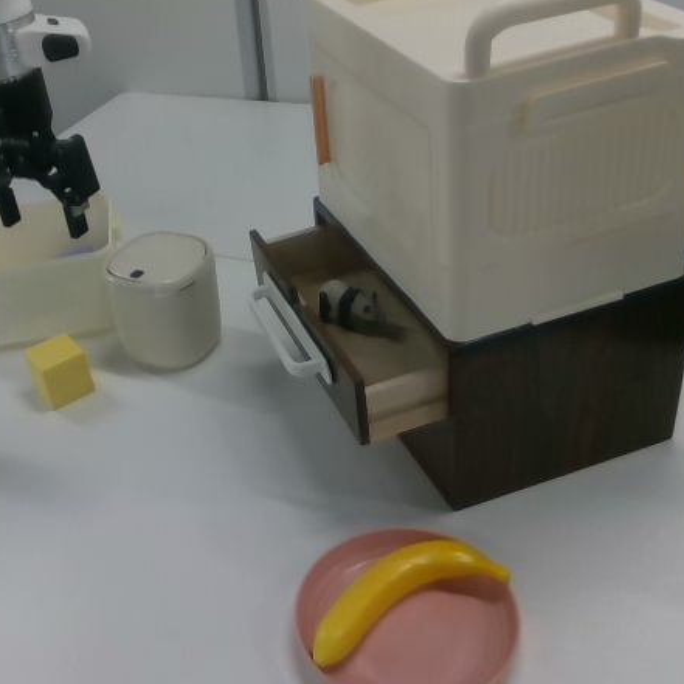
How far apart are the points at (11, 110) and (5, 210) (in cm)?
14.0
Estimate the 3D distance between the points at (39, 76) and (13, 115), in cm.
4.5
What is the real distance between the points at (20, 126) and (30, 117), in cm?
1.2
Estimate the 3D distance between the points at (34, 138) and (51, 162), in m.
0.034
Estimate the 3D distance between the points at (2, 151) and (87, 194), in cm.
9.5
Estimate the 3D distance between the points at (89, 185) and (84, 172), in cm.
1.3
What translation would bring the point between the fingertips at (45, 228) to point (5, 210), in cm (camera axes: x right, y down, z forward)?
-4.3, -2.0, 0.8
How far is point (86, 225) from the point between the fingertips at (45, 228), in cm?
5.7
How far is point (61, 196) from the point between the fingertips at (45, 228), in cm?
6.8
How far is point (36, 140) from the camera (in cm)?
88.8
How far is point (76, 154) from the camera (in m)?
0.886
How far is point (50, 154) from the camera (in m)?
0.896
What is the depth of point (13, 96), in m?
0.858
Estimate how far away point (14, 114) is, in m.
0.866
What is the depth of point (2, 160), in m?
0.915
